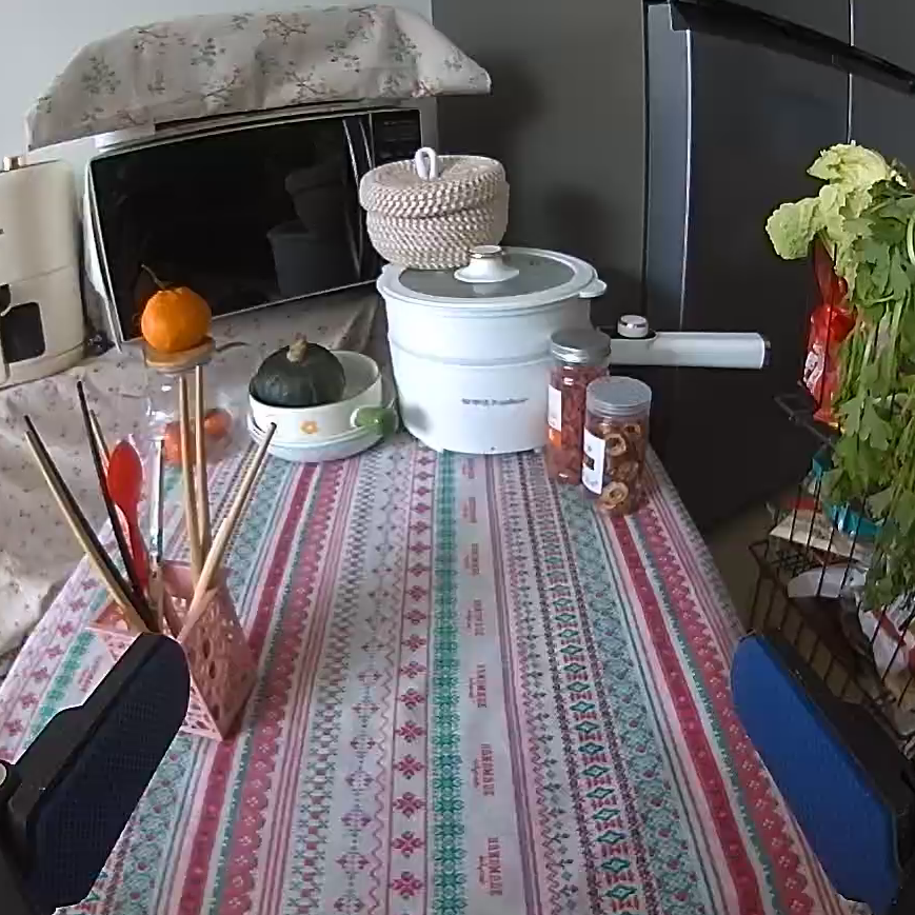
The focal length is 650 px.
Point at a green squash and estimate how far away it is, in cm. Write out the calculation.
Position in the image: (299, 377)
Edges: (256, 372), (344, 372)
Apparent size = 344 − 256 = 88 px
Physical size ≈ 9.9 cm
Distance from the camera = focal length × physical size ÷ apparent size = 650 × 9.9 ÷ 88 = 73.1 cm
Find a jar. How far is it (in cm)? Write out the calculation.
Position in the image: (615, 429)
Edges: (609, 513), (620, 377)
Apparent size = √((620 − 609)² + (513 − 377)²) = 136 px
Physical size ≈ 12.8 cm
Distance from the camera = focal length × physical size ÷ apparent size = 650 × 12.8 ÷ 136 = 61.2 cm
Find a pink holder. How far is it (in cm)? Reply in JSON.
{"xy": [217, 653], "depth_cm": 39.3}
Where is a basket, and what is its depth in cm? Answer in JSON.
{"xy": [434, 205], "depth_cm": 64.3}
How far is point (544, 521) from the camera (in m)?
0.601
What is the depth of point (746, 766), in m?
0.345
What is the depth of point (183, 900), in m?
0.283
